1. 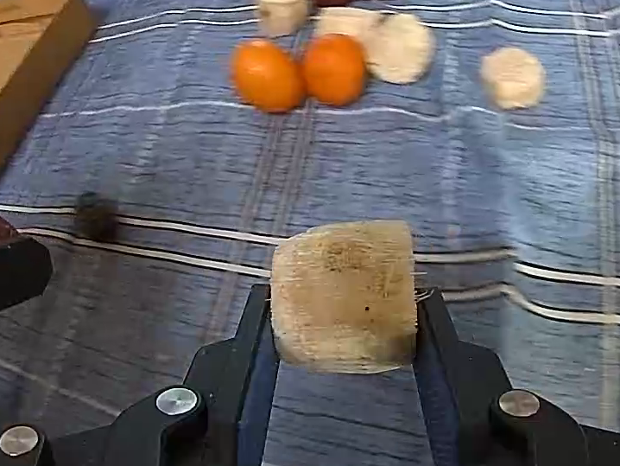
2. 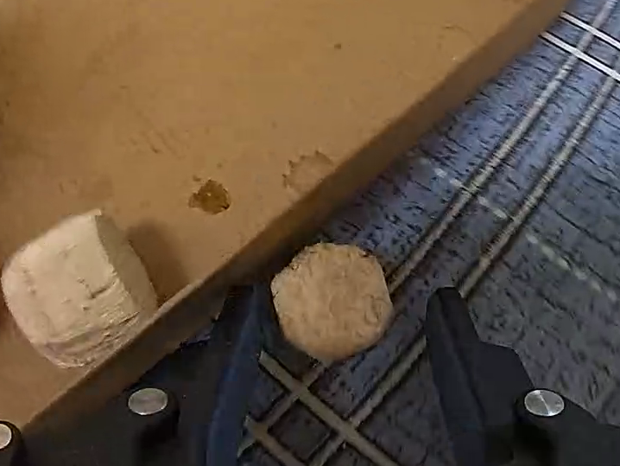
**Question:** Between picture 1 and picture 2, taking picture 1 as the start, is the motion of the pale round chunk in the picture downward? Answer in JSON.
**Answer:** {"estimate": "yes"}

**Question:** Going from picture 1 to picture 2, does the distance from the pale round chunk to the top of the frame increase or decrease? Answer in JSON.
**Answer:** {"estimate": "increase"}

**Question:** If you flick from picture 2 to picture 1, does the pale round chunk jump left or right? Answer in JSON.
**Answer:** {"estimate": "right"}

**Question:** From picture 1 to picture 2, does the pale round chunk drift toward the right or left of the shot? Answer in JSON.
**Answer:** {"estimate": "left"}

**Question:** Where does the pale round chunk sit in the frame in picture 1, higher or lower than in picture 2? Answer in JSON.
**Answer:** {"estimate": "higher"}

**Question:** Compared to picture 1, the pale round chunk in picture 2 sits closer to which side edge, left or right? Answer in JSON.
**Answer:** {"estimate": "left"}

